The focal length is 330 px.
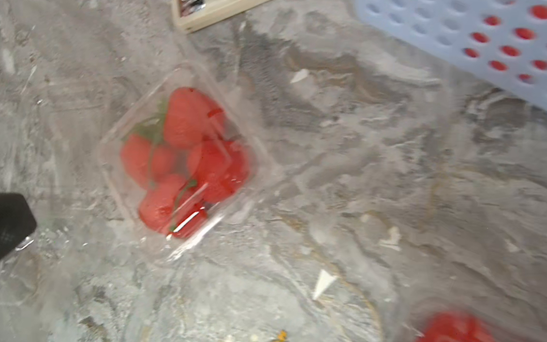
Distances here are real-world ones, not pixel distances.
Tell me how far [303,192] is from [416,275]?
8.3 cm

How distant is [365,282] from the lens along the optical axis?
7.94 inches

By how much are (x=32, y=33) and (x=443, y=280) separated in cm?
41.7

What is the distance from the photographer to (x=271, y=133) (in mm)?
235

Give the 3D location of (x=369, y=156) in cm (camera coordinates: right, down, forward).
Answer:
(6.1, -0.8, 21.4)

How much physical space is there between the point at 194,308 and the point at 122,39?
0.739 ft

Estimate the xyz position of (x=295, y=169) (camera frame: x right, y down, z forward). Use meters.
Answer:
(0.014, -0.001, 0.226)

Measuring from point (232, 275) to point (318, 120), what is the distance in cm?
11.7

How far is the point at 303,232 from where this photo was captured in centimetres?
21.7

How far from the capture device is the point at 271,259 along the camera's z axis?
22.0 cm

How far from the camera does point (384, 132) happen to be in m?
0.214

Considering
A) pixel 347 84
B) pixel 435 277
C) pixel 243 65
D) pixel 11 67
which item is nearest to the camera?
pixel 435 277

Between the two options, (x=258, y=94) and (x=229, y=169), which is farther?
(x=258, y=94)

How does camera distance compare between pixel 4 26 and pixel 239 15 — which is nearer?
pixel 239 15

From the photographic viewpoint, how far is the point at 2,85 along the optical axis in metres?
0.325

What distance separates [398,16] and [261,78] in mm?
98

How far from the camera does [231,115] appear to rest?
0.246 metres

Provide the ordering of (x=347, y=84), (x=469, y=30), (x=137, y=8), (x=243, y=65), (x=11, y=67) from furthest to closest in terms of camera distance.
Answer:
(x=11, y=67) > (x=137, y=8) > (x=243, y=65) > (x=347, y=84) > (x=469, y=30)

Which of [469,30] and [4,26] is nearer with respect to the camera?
[469,30]

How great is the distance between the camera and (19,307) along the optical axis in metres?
0.273

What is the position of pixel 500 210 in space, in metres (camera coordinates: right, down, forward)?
(0.128, 0.021, 0.189)

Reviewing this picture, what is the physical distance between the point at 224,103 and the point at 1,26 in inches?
11.32

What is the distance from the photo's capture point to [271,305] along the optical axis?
0.705ft
